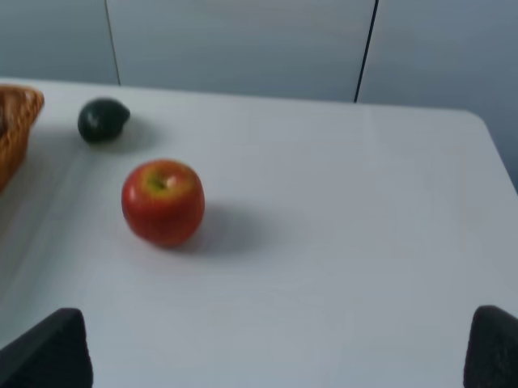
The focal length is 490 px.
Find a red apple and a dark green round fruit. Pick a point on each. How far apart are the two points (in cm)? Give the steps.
Red apple: pixel (163, 201), depth ≈ 44.6 cm
Dark green round fruit: pixel (102, 120), depth ≈ 59.0 cm
Offset in the image plane ≈ 13.8 cm
Depth offset = 59.0 - 44.6 = 14.4 cm
Total distance = √(offset in the image plane² + depth offset²) = √(13.8² + 14.4²) = 19.9 cm
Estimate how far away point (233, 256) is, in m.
0.485
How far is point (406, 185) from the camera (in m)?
0.575
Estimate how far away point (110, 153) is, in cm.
58.0
